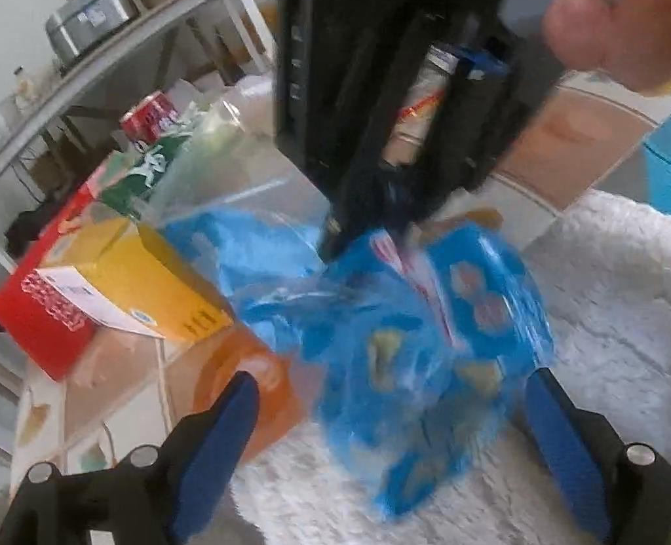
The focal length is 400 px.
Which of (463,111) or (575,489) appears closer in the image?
(575,489)

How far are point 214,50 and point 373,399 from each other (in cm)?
201.1

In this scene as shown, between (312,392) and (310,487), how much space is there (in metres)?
0.04

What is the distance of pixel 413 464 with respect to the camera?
0.390ft

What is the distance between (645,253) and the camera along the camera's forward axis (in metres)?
0.14

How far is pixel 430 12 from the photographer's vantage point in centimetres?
8.3

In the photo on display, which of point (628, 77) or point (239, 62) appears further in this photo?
point (239, 62)

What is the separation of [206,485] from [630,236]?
0.19 meters

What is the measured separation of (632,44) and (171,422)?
0.21 meters

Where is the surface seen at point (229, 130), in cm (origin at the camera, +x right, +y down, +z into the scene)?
(-9.2, -11.8, 31.8)

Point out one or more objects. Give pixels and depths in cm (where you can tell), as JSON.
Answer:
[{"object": "red can", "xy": [150, 114], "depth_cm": 39.0}, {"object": "crumpled blue snack wrapper", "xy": [432, 353]}, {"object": "patterned mat", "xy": [576, 143], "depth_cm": 17.4}, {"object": "green packet", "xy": [143, 176], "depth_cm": 26.6}, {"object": "white fluffy rug", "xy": [622, 379], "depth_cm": 12.1}, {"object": "shelf", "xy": [91, 71], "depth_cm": 85.3}]

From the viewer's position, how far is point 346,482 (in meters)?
0.14

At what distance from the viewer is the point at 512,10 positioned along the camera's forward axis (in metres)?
0.07

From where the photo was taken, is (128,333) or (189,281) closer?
(189,281)

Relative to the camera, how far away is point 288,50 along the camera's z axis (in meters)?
0.10

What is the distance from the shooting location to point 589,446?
7.1cm

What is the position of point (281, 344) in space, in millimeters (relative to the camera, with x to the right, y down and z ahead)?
(-22, 28, 159)

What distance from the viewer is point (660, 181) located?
1.685 ft
